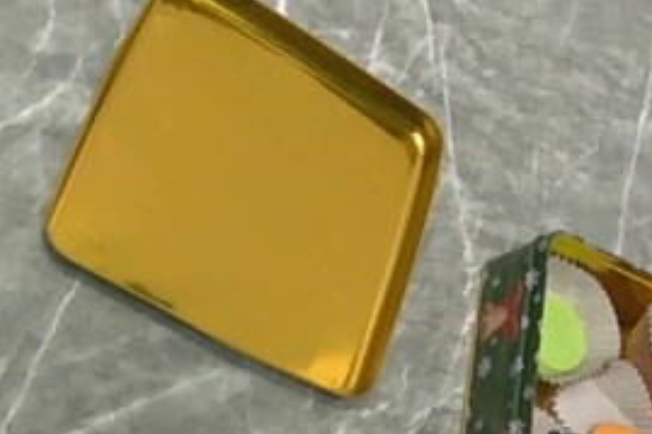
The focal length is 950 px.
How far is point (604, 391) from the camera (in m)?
0.529
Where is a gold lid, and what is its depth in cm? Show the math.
Pixel: (250, 183)
Edge pixels: (98, 100), (412, 257)
Apparent span = sqrt((412 - 98)**2 + (257 - 100)**2) = 351 px
Actual span ~ 17.9 cm
Distance = focal length * actual span / apparent span = 950 * 17.9 / 351 = 48.4 cm
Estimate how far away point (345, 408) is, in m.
0.470
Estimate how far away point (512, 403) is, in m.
0.470
